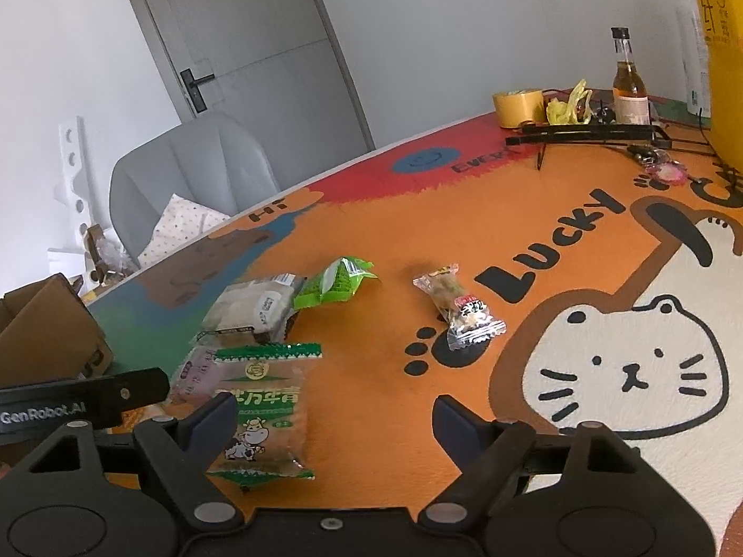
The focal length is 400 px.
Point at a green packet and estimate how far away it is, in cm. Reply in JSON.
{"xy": [345, 274], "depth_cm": 26.8}
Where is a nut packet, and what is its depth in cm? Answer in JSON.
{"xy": [468, 317], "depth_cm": 20.8}
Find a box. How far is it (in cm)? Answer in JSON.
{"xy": [39, 333], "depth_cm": 25.9}
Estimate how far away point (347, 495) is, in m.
0.165
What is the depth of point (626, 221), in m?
0.246
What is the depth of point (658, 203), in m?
0.247
